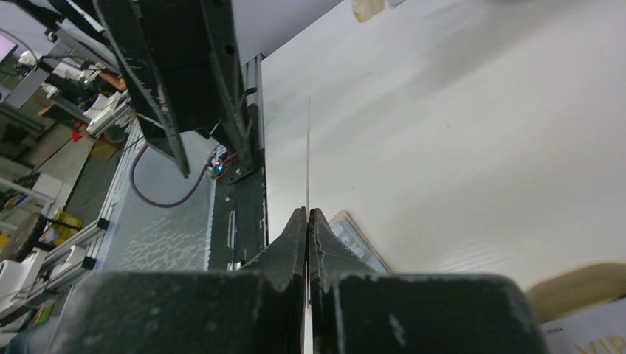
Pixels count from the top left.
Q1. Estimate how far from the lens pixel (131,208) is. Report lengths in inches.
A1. 30.6 in

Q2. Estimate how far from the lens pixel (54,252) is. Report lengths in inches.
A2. 33.6 in

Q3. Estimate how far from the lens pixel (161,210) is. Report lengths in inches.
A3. 26.9 in

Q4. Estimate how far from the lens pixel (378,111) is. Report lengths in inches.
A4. 18.3 in

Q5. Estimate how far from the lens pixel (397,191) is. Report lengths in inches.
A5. 14.9 in

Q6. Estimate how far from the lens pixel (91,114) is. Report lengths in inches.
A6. 52.4 in

